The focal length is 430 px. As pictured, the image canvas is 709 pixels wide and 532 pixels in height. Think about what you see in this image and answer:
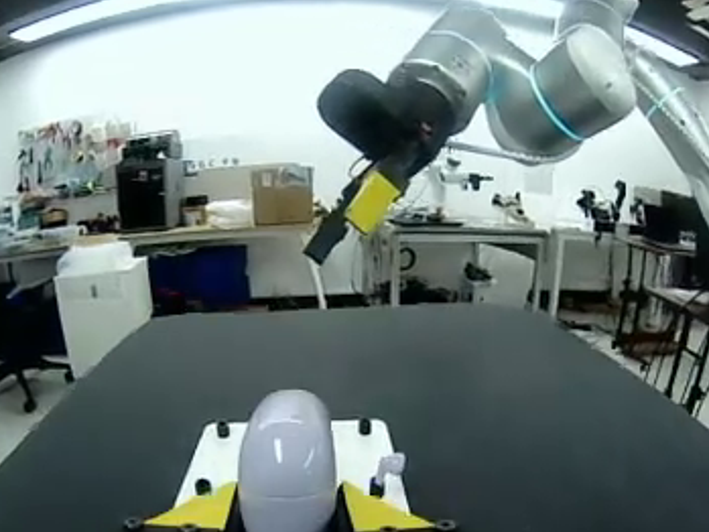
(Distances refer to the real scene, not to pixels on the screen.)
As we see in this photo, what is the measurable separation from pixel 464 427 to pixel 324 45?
123.85 inches

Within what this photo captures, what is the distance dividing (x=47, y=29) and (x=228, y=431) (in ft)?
11.443

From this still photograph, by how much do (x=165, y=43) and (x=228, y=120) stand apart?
873 mm

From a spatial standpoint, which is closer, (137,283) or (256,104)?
(137,283)

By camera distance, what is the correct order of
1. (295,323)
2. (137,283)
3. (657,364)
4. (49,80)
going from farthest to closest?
(49,80) → (657,364) → (137,283) → (295,323)

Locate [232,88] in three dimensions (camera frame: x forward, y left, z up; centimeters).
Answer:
(289.5, 84.9, 134.0)

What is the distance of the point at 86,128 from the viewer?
109.42 inches

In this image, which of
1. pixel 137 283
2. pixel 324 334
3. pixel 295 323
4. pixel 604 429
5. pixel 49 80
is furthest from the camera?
pixel 49 80

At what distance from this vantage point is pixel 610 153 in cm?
321.5

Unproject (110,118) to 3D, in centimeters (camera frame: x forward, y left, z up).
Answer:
(281.6, 182.9, 121.9)

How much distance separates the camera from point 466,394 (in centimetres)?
42.4

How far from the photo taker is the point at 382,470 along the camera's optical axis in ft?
0.842

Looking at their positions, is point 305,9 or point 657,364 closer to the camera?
point 657,364

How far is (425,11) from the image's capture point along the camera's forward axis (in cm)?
295.5

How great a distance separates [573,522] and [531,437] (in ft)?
0.368

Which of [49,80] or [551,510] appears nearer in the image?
[551,510]

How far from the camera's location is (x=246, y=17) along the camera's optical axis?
2.833 metres

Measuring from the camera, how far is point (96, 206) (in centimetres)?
283.0

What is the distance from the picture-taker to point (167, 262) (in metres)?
2.624

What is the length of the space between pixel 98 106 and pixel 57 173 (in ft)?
2.090

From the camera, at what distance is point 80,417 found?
1.154 ft

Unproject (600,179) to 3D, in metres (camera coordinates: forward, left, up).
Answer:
(3.236, -2.136, 0.803)

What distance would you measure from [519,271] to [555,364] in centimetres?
240.9
